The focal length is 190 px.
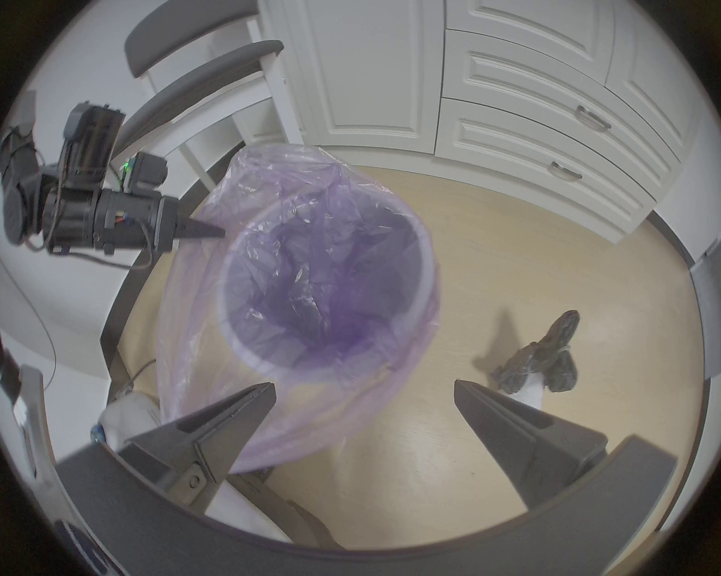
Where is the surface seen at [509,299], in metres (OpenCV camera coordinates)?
(0.336, 0.025, 0.372)

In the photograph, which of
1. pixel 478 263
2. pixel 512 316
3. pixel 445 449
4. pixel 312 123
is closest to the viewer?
pixel 445 449

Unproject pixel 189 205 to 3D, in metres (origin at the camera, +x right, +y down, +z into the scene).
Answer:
(-0.805, -0.394, 0.684)

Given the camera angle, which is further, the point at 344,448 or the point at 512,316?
the point at 512,316

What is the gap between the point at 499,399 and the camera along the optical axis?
6.1 cm

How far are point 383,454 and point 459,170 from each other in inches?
30.08

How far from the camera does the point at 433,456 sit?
266mm

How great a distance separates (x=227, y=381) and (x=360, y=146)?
2.561 ft

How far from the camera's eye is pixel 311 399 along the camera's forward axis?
0.331m

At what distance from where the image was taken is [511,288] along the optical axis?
38.2 cm

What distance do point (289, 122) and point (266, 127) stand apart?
20.99 inches

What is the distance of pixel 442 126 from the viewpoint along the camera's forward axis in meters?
0.412

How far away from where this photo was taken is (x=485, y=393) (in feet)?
0.225

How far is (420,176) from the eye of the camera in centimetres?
58.7

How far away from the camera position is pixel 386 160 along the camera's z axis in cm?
59.5

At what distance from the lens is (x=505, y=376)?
0.821ft

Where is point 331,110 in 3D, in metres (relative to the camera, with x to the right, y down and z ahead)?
(-0.089, -0.558, 0.471)

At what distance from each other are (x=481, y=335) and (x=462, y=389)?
0.336m

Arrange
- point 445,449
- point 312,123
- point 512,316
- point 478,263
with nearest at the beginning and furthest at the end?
point 445,449 → point 512,316 → point 478,263 → point 312,123

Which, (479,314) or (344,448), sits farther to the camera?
(479,314)

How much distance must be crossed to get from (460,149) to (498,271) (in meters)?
0.367

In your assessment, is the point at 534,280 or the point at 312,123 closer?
the point at 534,280

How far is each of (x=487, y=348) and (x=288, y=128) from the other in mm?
551
